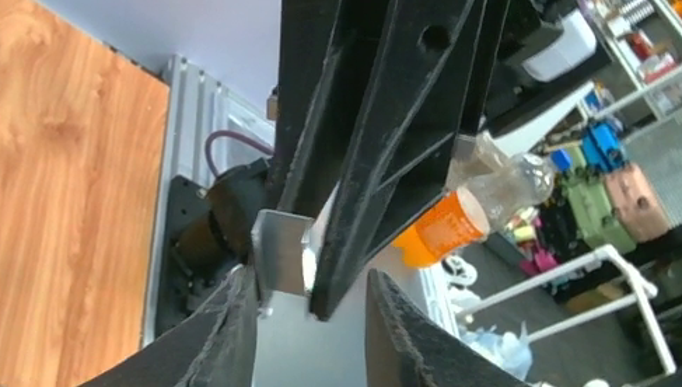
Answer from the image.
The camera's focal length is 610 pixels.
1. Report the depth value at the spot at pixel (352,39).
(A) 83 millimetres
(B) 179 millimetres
B
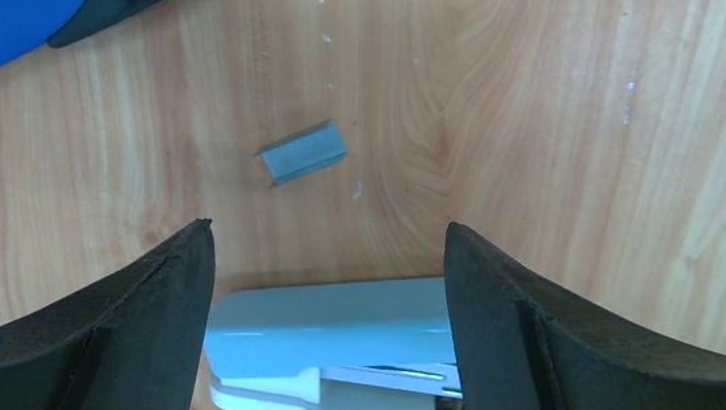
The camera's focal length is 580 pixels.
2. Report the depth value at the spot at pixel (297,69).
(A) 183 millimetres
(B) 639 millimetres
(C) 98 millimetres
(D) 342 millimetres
A
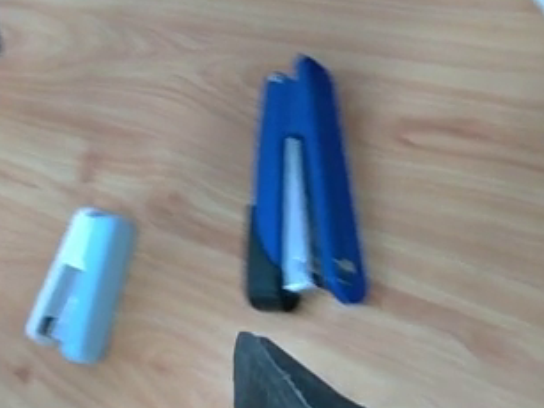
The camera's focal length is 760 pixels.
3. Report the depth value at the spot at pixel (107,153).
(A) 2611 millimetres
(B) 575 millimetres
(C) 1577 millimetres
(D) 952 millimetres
B
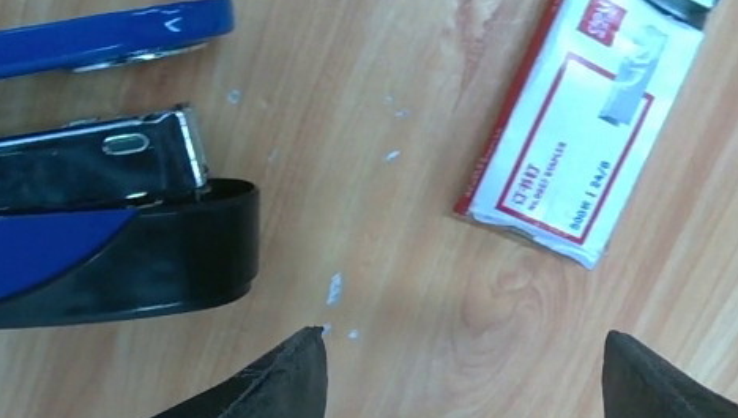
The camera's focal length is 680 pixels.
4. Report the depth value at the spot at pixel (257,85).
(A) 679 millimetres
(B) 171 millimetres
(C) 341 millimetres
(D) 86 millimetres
B
